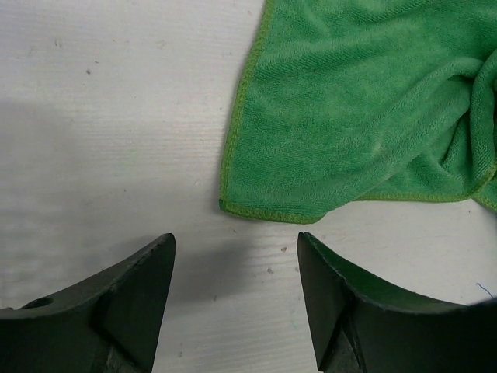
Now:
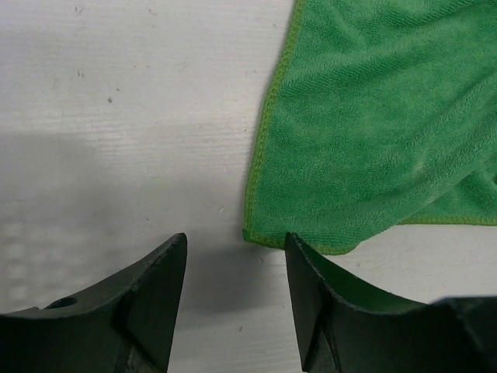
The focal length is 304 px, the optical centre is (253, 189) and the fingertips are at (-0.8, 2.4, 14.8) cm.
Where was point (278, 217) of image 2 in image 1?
[252, 190]
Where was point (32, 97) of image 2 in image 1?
[5, 63]
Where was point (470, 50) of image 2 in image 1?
[419, 48]
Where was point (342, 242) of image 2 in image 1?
[312, 212]
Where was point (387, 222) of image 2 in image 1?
[351, 195]
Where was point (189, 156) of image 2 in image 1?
[167, 130]
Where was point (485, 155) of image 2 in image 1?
[431, 139]
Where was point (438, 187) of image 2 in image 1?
[393, 165]
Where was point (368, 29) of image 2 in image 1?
[333, 22]
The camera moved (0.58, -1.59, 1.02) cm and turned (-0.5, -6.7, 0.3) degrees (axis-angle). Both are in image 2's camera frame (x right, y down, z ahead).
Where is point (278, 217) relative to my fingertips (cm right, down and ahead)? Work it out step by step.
Match in image 1: (252, 190)
Lens distortion: small
Corrected for the turn = (252, 190) rotated by (0.5, 6.7, -0.3) degrees = (288, 187)
Disparity in y = 187 - 217 = -30 px
Pixels from centre = 187 - 189 = -2 px
Depth = (focal length * move down - pixels from centre * move ahead) / disparity = (304 * (-1.59) - (-2) * 1.02) / (-30) = (-483.36 - (-2.04)) / (-30) = -481.32 / (-30) = 16.0 cm
Right of the camera = (x - centre x) * depth / focal length = (278 - 253) * 16.0 / 304 = 1.3 cm
Down from the camera = (y - centre y) * depth / focal length = (217 - 189) * 16.0 / 304 = 1.5 cm
Offset = (right, down, depth) - fingertips = (1.3, 1.5, 16.0) - (-0.8, 2.4, 14.8) = (2.1, -0.9, 1.2) cm
Between the fingers? maybe
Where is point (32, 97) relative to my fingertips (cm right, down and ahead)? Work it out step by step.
Match in image 1: (5, 63)
Lens distortion: small
Corrected for the turn = (5, 63) rotated by (0.5, 6.7, -0.3) degrees = (58, 71)
Disparity in x = 58 - 32 = 26 px
Pixels from centre = 58 - 253 = -195 px
Depth = (focal length * move right - pixels from centre * move ahead) / disparity = (304 * 0.58 - (-195) * 1.02) / 26 = (176.32 - (-198.9)) / 26 = 375.22 / 26 = 14.4 cm
Right of the camera: about -10.7 cm
Down from the camera: about -4.4 cm
Offset = (right, down, depth) - fingertips = (-10.7, -4.4, 14.4) - (-0.8, 2.4, 14.8) = (-9.9, -6.8, -0.4) cm
Between the fingers? no
